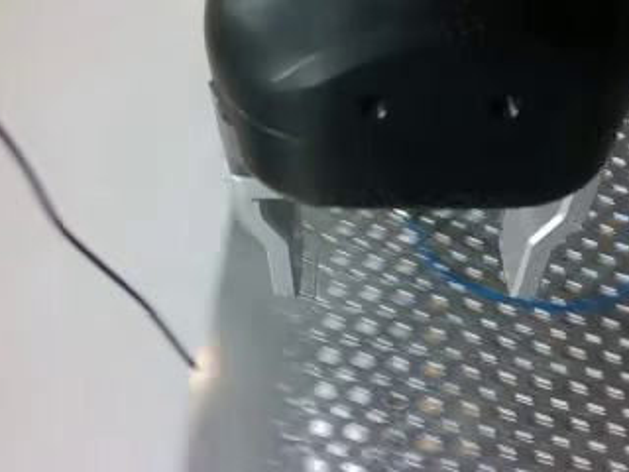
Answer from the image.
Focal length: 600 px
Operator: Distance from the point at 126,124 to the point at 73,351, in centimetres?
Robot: Approximately 15 cm.
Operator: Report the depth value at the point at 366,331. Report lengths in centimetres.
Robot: Approximately 35 cm.
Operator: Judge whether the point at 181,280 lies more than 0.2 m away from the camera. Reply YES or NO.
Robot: YES.
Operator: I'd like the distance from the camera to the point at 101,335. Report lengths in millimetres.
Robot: Approximately 359 mm.
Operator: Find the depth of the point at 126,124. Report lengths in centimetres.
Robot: Approximately 41 cm.
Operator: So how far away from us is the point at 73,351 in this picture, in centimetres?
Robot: Approximately 36 cm.
